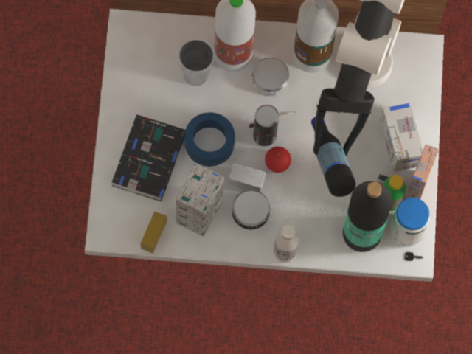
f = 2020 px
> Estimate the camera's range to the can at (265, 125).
446 cm
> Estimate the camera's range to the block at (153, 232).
447 cm
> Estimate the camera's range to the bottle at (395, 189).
444 cm
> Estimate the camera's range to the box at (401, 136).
452 cm
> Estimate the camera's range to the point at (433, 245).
452 cm
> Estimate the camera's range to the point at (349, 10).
488 cm
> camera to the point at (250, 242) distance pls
451 cm
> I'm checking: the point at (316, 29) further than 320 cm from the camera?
yes
